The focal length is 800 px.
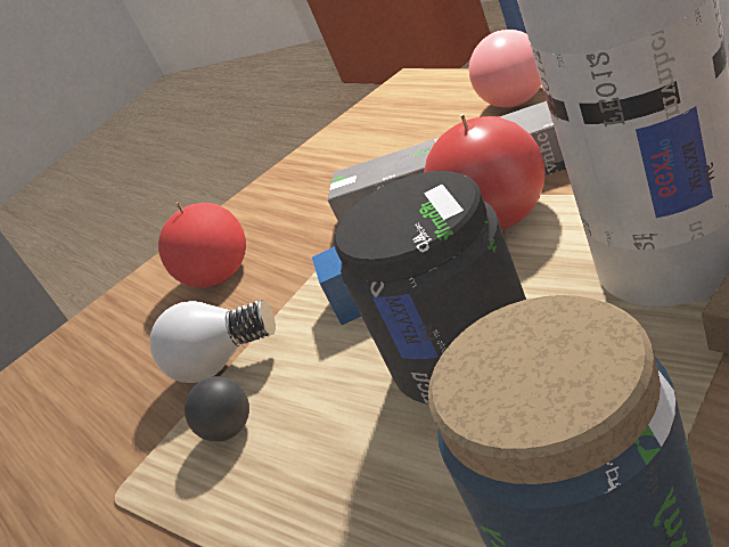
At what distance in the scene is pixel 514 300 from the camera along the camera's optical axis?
424 mm

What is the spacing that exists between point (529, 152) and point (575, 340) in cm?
29.9

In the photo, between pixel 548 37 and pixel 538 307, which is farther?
pixel 548 37

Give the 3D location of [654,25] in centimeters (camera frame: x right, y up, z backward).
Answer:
(12.8, 10.9, -35.3)

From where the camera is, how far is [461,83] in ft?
2.65

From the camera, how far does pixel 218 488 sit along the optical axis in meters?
0.46

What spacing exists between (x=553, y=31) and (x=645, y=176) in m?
0.09

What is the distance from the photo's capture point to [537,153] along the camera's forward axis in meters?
0.53

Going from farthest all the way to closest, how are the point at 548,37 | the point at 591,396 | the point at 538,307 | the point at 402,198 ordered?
the point at 402,198 → the point at 548,37 → the point at 538,307 → the point at 591,396

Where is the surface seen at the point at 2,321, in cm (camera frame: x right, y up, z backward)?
(-67.2, -9.0, -146.8)

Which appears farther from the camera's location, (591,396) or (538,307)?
(538,307)

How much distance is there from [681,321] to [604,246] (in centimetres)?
5.7

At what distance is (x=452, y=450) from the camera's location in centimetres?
24.5

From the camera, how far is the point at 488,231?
40.6cm

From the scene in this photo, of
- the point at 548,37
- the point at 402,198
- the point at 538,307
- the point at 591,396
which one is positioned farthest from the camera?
the point at 402,198

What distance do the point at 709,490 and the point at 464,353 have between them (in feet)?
0.52

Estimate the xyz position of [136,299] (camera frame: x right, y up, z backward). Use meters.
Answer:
(-0.203, -0.023, -0.706)

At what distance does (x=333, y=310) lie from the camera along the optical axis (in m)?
0.57

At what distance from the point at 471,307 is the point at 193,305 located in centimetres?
21.8

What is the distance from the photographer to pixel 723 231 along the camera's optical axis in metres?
0.42

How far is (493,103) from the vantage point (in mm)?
703

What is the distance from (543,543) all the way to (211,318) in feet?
1.10
